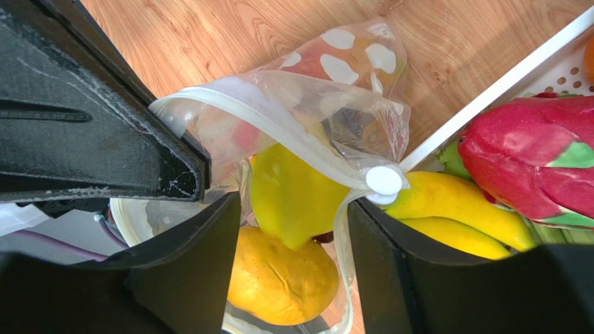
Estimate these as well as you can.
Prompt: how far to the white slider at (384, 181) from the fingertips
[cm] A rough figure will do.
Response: 5

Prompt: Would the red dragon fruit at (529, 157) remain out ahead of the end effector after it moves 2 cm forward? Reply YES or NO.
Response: YES

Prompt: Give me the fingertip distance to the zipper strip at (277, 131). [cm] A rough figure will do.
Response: 6

